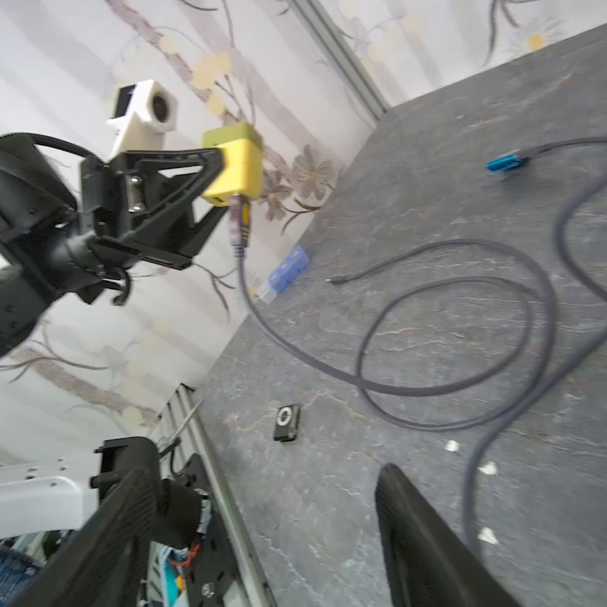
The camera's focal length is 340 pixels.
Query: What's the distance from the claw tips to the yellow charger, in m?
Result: 0.205 metres
